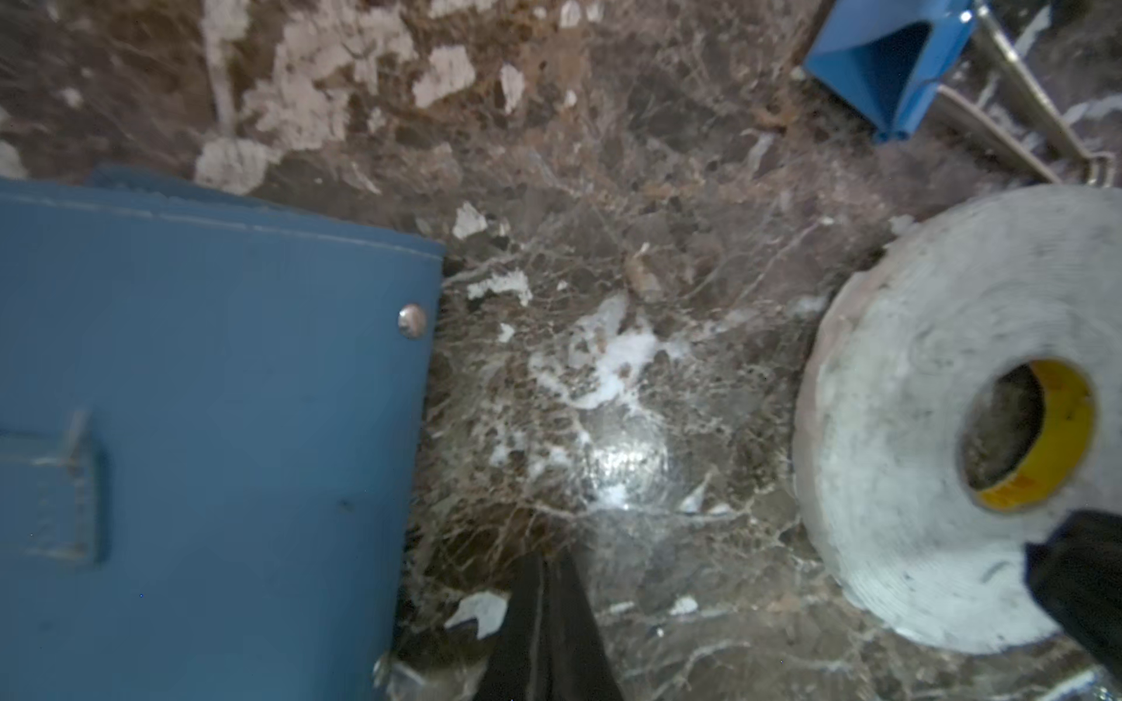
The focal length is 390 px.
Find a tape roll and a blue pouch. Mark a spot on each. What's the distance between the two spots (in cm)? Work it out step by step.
Tape roll: at (899, 395), depth: about 10.0 cm
Blue pouch: at (212, 424), depth: about 7.1 cm
Gap in the image plane: about 15.0 cm
Depth gap = 10.0 - 7.1 = 2.9 cm
Distance = sqrt(gap in the image plane^2 + depth gap^2) = sqrt(15.0^2 + 2.9^2) = 15.3 cm
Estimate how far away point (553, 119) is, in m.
0.091
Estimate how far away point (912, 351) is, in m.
0.098
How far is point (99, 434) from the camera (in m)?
0.067
